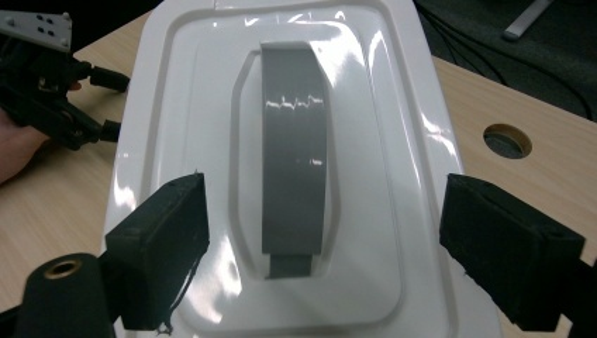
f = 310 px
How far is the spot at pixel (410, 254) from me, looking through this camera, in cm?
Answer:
The depth is 15.5cm.
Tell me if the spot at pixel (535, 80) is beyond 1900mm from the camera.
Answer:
No.
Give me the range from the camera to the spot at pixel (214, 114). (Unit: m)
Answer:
It's roughly 0.193m from the lens.
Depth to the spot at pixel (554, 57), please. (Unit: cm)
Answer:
The camera is 134.3cm from the spot at pixel (554, 57).
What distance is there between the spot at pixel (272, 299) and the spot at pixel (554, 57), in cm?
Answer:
roughly 174.4cm
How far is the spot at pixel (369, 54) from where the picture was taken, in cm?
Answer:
20.4cm from the camera.
